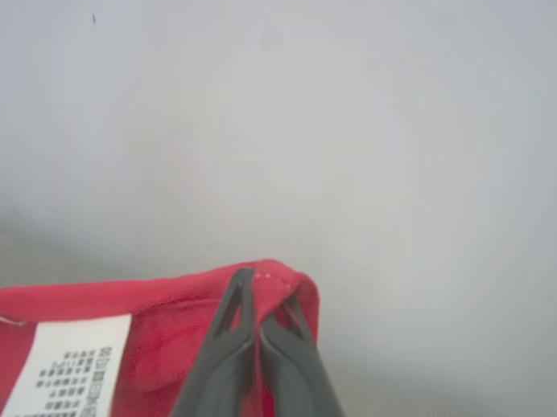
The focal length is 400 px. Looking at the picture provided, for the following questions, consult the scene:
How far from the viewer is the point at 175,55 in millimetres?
462

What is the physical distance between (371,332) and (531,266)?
204 mm

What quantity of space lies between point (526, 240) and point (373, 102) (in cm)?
22.3

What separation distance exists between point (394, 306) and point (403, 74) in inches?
10.65

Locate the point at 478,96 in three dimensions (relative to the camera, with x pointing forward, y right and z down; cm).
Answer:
(39.4, 19.0, -10.6)

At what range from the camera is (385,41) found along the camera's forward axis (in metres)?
0.403

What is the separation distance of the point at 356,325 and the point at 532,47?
13.93 inches

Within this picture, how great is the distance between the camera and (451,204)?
43.5 cm

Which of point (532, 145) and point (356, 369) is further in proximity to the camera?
point (356, 369)

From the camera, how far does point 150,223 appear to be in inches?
21.62

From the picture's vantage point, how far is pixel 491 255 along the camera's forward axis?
44.1 cm

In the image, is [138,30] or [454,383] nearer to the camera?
[138,30]

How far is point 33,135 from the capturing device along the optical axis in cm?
54.7

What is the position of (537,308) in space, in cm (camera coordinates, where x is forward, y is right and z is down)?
(44.8, 30.2, 11.5)

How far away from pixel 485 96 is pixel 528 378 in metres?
0.356

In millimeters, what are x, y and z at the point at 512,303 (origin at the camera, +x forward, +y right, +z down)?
(454, 276, 111)

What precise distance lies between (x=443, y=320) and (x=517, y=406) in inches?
6.68

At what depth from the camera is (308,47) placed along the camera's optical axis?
1.387 ft

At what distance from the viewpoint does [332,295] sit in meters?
0.511

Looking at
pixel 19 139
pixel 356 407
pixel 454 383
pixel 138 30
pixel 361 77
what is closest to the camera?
pixel 356 407

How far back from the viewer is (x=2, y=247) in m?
0.449

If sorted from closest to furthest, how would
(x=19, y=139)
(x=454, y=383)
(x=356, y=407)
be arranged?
1. (x=356, y=407)
2. (x=454, y=383)
3. (x=19, y=139)

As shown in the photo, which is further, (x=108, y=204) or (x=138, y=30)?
(x=108, y=204)
